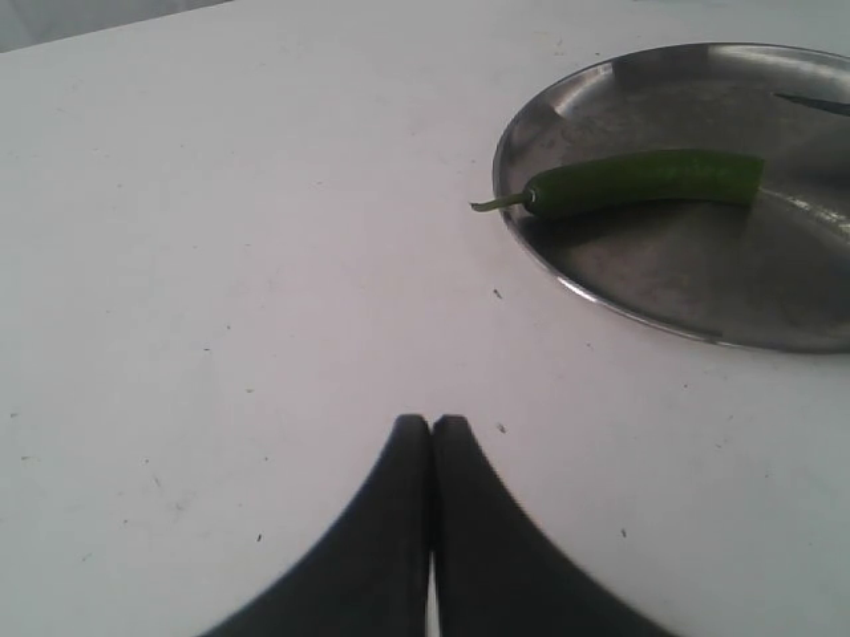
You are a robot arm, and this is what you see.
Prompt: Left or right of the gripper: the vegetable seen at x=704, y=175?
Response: Right, I think.

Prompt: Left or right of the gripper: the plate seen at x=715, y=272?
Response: Right, I think.

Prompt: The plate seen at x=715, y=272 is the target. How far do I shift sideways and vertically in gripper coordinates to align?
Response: It's 138 millimeters right and 32 millimeters down in the gripper's frame.

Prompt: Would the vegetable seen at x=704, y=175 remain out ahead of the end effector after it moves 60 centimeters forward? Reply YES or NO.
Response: NO

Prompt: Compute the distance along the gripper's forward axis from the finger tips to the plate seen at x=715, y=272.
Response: Estimated 198 millimeters.

